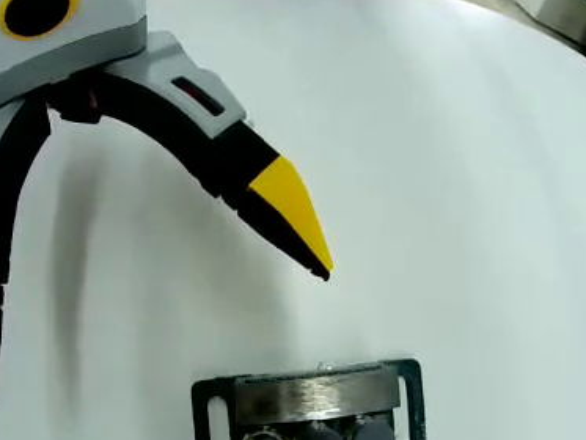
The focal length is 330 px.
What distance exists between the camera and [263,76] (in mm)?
286

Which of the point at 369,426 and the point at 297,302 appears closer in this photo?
the point at 369,426

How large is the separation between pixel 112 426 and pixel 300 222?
17.3 centimetres

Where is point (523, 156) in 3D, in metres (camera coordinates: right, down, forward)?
(0.231, -0.077, 0.274)

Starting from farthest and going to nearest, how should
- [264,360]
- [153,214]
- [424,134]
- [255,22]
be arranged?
[255,22] → [424,134] → [153,214] → [264,360]

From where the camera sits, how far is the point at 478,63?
1.100ft

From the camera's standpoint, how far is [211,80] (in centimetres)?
13.4

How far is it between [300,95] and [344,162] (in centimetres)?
7.8

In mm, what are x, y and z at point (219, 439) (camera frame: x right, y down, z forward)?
(-41, 125, 157)

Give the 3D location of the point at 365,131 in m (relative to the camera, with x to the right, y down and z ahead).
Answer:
(0.059, -0.074, 0.262)

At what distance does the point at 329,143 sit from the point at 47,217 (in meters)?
0.232

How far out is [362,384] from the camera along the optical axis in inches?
5.50

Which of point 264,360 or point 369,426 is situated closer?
point 369,426

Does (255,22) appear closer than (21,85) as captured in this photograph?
No

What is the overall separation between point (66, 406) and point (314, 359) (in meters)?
0.171

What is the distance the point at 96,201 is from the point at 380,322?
0.222 meters

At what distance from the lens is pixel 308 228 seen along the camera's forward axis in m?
0.130

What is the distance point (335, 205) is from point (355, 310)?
2.89 inches

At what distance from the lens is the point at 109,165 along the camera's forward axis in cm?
23.9

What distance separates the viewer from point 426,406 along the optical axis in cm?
17.4

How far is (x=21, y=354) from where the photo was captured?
169 millimetres

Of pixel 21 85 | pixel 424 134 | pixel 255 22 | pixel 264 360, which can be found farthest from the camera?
pixel 255 22

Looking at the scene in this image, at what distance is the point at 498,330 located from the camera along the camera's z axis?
19.8cm
